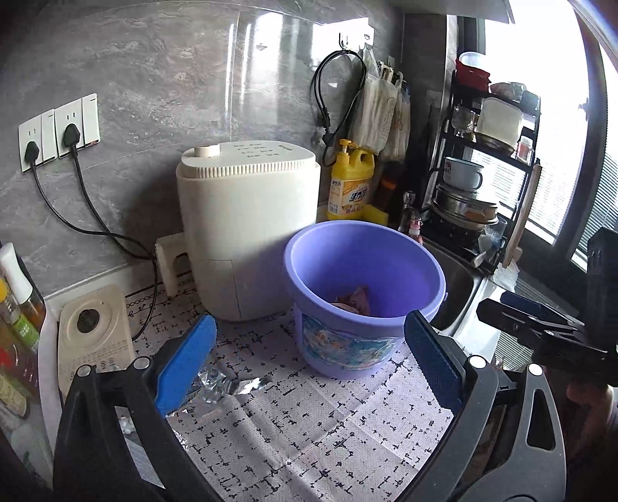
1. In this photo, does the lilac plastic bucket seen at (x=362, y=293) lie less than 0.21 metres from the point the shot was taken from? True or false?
False.
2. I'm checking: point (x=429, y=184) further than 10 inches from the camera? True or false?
True.
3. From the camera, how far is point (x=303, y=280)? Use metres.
0.335 metres.
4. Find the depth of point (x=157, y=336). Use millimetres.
316 millimetres.
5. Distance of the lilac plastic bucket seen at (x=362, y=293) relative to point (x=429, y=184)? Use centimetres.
53.5 centimetres.
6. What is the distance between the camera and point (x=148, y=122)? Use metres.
0.297 metres.
